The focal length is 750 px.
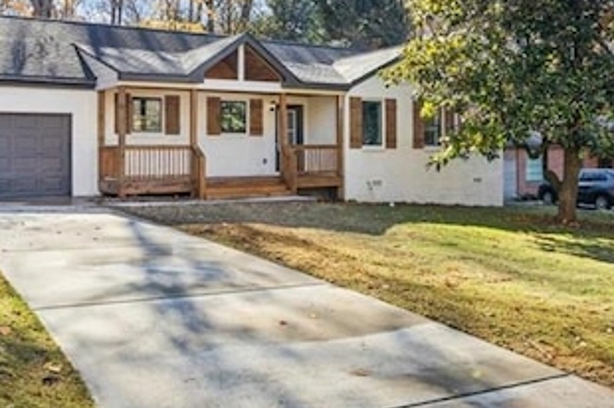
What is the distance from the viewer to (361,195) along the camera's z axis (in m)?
19.9

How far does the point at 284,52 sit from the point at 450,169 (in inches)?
232

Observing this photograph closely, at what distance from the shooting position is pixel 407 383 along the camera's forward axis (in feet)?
16.6

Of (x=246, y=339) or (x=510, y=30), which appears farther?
(x=510, y=30)

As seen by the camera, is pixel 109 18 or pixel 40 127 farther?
pixel 109 18

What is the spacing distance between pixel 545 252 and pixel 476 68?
527 cm

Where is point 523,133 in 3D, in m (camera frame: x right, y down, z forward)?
(4.48, -1.46, 15.17)

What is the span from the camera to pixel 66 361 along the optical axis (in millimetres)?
5273

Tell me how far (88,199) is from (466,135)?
342 inches

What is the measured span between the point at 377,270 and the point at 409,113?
12.2 meters

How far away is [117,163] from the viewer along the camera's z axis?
17.3 meters

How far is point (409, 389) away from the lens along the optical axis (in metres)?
4.93

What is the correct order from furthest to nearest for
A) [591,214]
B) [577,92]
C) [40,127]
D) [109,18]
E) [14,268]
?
[109,18] > [591,214] > [40,127] > [577,92] > [14,268]

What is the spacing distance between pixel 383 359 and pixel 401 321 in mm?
1107

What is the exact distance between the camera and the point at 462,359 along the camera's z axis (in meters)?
5.60

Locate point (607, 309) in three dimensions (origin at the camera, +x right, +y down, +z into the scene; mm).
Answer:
(2933, 1027, 7276)

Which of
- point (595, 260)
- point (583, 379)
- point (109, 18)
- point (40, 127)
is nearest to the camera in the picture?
point (583, 379)

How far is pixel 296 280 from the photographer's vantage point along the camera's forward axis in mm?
8226

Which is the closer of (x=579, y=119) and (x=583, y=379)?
(x=583, y=379)

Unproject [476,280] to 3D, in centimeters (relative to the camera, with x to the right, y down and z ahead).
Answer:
(200, 89, 879)

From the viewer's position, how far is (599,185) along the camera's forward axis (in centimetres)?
2695

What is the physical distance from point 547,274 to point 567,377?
439 centimetres

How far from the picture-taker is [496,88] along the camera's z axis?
1526cm
